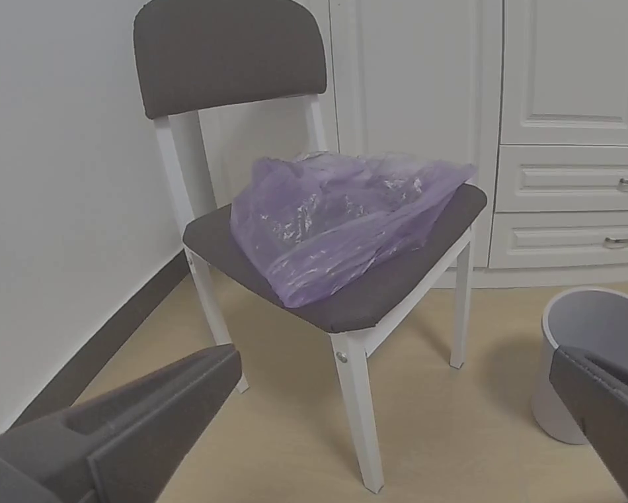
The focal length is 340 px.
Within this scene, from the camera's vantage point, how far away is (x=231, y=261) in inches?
17.35

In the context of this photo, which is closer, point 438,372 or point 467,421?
point 467,421

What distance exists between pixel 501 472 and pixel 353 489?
260mm

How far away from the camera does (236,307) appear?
1.066 meters

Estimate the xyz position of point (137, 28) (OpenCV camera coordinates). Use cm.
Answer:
(-27.6, -30.6, 42.0)

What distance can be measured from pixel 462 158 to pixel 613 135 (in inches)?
15.78

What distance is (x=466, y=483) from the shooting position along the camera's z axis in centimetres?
51.9

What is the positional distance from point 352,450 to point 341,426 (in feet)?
0.190

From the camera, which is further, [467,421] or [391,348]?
[391,348]

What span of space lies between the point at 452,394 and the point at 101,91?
1125 mm

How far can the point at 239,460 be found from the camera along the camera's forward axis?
2.112ft

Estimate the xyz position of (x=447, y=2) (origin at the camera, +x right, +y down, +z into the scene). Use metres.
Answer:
(0.272, -0.532, 0.574)

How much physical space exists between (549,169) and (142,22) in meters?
0.897

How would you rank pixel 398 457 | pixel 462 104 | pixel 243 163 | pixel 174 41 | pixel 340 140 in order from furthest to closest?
1. pixel 243 163
2. pixel 340 140
3. pixel 462 104
4. pixel 398 457
5. pixel 174 41

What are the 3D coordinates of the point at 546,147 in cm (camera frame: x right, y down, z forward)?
(55.2, -23.4, 67.1)

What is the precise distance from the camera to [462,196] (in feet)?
1.655

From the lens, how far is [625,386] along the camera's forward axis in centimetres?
5.6

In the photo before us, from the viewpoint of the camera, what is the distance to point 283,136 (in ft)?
2.818

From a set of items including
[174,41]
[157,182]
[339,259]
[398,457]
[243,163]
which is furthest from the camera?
[157,182]

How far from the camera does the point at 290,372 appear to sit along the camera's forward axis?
2.692 feet

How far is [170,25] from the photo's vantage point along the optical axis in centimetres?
44.0

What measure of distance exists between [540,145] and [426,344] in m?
0.565

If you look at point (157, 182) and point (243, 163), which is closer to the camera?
point (243, 163)
